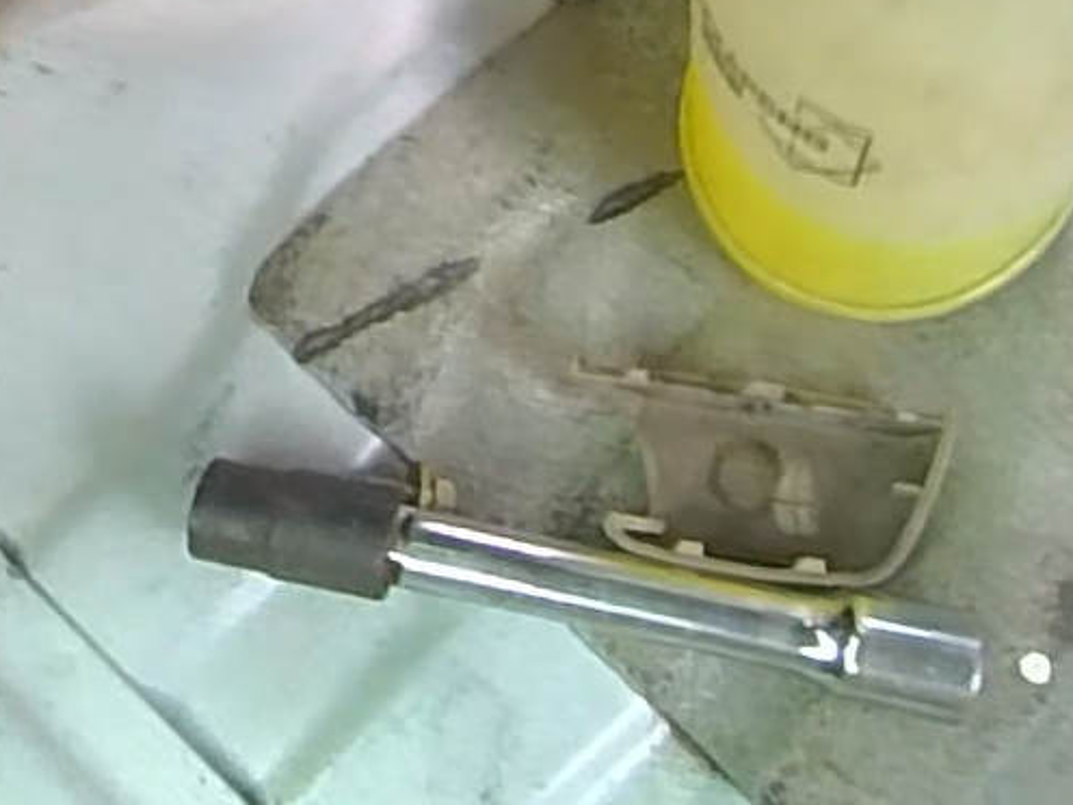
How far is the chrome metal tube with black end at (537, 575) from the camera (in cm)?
25.6
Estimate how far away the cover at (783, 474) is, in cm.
26.8
